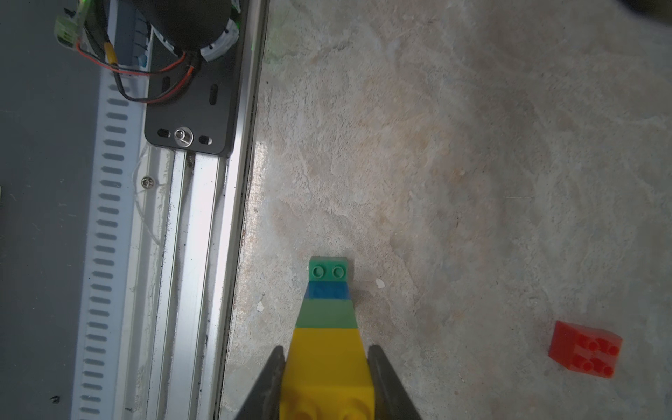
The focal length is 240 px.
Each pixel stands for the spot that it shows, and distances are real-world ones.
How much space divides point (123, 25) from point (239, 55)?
9.6 centimetres

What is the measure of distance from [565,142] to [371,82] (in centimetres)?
17.2

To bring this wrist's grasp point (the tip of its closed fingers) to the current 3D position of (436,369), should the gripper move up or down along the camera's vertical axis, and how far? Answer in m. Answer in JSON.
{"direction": "down", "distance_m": 0.077}

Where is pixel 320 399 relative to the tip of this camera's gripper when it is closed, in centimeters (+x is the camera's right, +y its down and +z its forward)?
(-0.3, 0.2, -2.2)

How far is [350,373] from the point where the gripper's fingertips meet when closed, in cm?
1.7

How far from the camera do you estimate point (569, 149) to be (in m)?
0.201

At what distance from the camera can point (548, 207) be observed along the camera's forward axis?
20.4 centimetres

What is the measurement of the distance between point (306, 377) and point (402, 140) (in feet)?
0.602

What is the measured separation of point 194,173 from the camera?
0.209m

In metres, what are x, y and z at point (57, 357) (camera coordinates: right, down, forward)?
(-0.252, 0.120, 0.219)

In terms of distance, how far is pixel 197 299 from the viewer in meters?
0.215

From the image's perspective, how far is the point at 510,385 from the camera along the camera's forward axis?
0.213m

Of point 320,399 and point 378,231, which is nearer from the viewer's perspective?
point 320,399

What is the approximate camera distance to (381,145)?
0.672 feet

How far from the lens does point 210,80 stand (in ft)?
0.632

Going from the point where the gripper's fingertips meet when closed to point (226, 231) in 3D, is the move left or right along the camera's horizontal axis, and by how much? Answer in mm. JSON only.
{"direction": "left", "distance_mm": 90}

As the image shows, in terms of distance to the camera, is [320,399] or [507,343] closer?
[320,399]

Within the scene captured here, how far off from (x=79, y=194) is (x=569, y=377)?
1.525 feet

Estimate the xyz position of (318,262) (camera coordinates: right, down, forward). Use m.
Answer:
(-0.007, 0.033, 0.192)

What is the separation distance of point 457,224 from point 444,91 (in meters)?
0.107

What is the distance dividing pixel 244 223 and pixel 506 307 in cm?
24.4

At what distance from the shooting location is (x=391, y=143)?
0.205 m

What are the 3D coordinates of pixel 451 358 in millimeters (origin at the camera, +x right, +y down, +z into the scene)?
(112, 118, 213)

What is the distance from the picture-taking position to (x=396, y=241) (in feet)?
0.686
